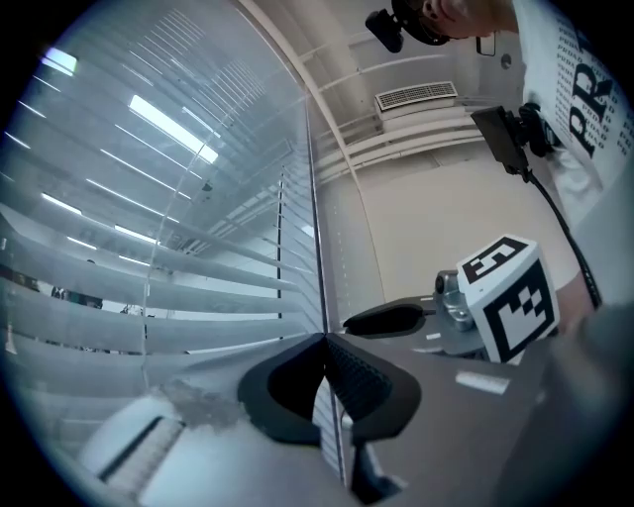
Question: Has the spot at pixel <412, 163> got more than 1 metre of space between it and the camera?
Answer: yes

Question: Has the spot at pixel <389, 190> got more than 1 metre of space between it and the camera?
Answer: yes

Question: Has the spot at pixel <303, 212> got more than 0.1 metres of space between it and the camera?
Answer: yes

